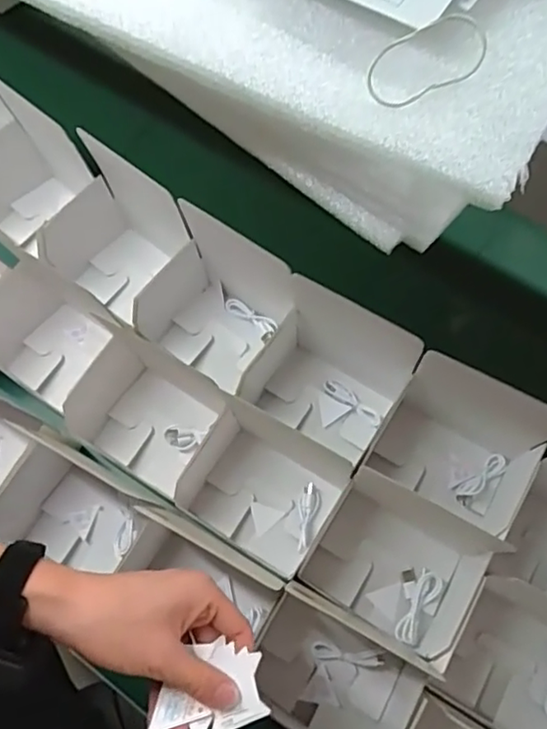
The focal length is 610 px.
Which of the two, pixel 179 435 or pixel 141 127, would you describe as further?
pixel 141 127

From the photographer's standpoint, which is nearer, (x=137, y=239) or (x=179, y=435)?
(x=179, y=435)

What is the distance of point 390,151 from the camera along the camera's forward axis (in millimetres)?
234

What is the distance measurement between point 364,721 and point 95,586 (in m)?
0.364

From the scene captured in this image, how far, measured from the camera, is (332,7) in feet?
0.830

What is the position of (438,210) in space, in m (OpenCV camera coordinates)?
(0.066, -0.061, 0.245)

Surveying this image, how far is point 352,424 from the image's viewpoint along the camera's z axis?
0.713 m

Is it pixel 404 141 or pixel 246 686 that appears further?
pixel 246 686

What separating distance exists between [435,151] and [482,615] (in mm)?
550

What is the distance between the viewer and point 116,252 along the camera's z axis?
819 mm

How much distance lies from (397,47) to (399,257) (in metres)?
0.776

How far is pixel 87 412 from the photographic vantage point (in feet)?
2.288

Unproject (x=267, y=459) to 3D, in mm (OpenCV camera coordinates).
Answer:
(-7, 110, 707)

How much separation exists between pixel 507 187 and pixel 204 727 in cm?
38.2

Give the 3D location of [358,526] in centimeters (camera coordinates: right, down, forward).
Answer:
(9.4, 17.9, 67.4)

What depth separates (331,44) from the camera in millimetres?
252

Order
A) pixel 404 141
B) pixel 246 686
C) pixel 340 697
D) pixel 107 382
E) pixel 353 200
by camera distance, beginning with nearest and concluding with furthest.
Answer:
pixel 404 141 → pixel 353 200 → pixel 246 686 → pixel 340 697 → pixel 107 382

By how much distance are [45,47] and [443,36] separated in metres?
0.978

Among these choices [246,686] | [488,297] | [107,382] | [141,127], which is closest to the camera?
[246,686]

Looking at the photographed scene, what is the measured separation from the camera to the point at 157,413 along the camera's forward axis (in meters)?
0.731

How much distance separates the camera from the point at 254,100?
9.87 inches

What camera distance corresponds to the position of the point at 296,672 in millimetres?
630

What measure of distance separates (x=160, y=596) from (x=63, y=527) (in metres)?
0.331
